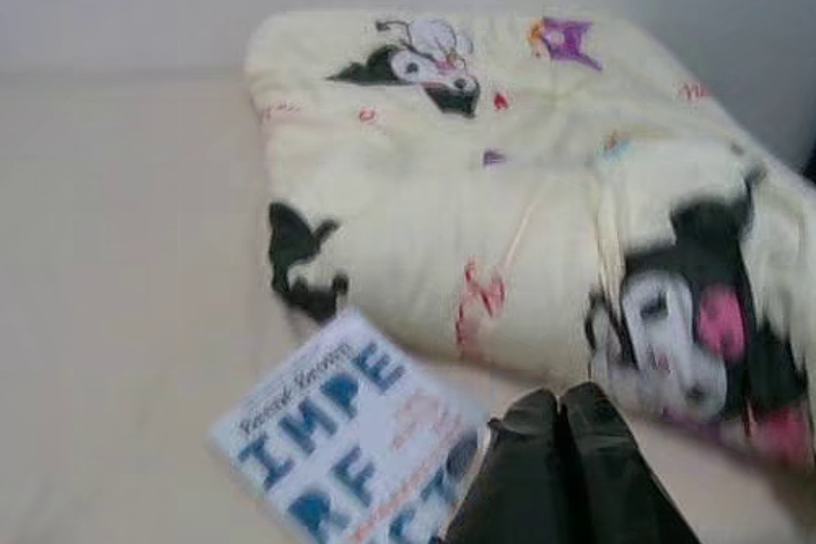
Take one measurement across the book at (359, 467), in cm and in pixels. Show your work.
True span ≈ 14.4 cm
Opposite edges: (292, 530), (446, 388)
Span in the image = √((446 - 292)² + (530 - 388)²) = 209 px
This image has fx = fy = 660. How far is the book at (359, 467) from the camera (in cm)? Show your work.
Distance = focal length · true span / span in the image = 660 · 14.4 / 209 = 45.5 cm
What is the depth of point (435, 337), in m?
0.54
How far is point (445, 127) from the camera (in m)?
0.77
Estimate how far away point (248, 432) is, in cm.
48.4
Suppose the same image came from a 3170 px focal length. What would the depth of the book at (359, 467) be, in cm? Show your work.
Distance = focal length · true span / span in the image = 3170 · 14.4 / 209 = 218.4 cm
